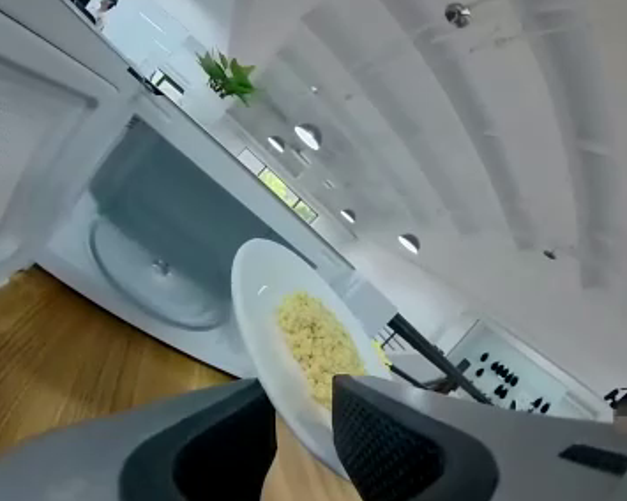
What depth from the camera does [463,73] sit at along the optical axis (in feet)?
8.526

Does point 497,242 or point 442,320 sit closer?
point 497,242

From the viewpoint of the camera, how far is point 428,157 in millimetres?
4416

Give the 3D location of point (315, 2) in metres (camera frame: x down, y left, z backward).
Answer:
(-3.348, -0.069, -2.812)

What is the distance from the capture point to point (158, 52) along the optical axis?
11.142 ft

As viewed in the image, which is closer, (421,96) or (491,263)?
(421,96)

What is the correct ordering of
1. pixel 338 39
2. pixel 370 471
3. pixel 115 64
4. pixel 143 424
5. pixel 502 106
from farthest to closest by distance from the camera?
pixel 338 39, pixel 502 106, pixel 115 64, pixel 370 471, pixel 143 424

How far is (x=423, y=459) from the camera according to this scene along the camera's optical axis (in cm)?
6.4

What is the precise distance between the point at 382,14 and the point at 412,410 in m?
3.894

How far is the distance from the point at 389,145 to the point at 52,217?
17.528 feet

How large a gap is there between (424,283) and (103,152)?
21.027 ft

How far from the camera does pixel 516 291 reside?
164.29 inches

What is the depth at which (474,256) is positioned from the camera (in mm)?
5055

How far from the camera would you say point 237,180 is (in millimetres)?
269

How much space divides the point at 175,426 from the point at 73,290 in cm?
32.2

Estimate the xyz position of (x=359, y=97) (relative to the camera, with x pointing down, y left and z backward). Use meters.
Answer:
(-2.628, -0.812, -4.198)

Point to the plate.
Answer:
(264, 293)

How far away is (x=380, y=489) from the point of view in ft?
0.254
